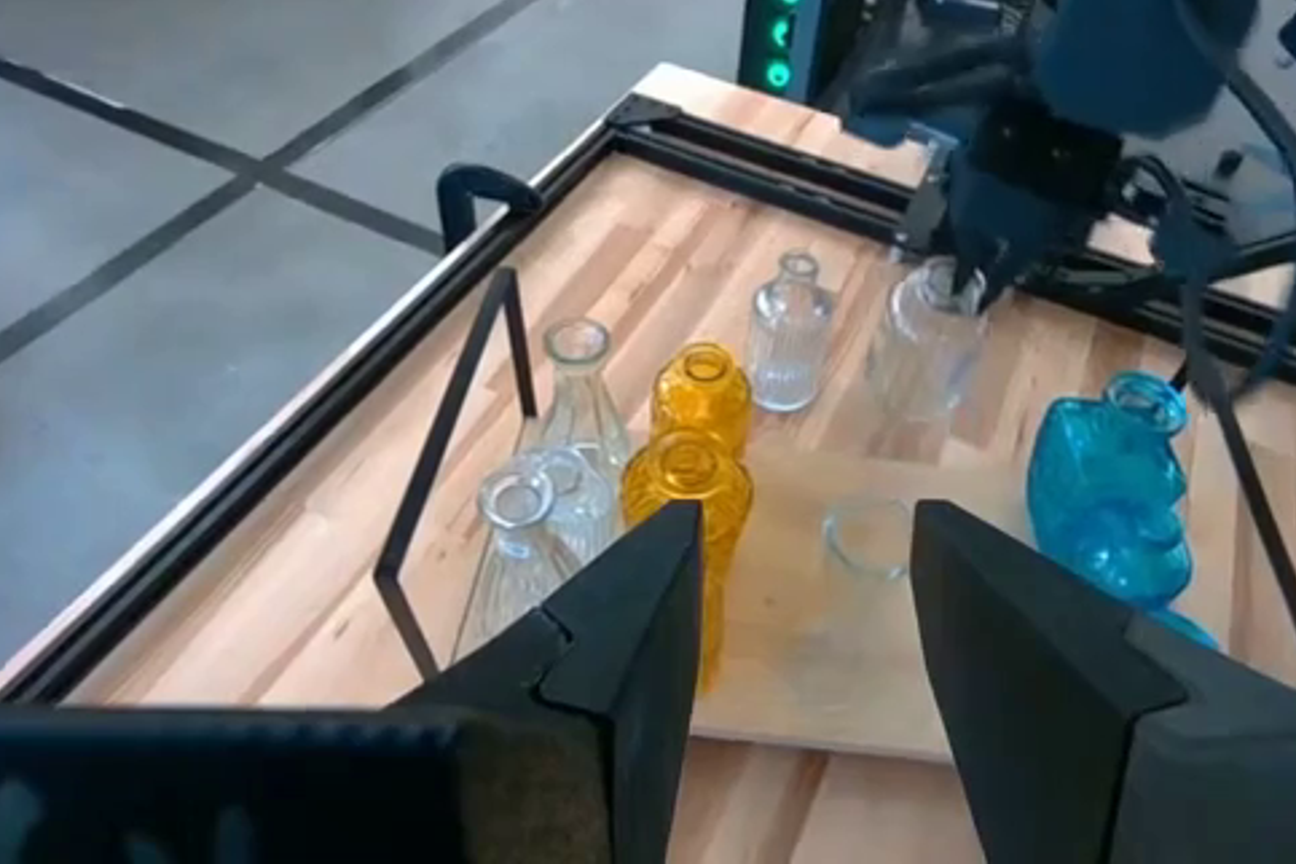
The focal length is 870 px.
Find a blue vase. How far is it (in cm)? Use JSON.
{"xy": [1106, 484], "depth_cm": 49.4}
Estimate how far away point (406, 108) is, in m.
2.41
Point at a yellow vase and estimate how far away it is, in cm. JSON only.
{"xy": [701, 393], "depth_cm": 50.9}
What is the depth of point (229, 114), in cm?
230.3
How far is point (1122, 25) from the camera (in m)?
0.27
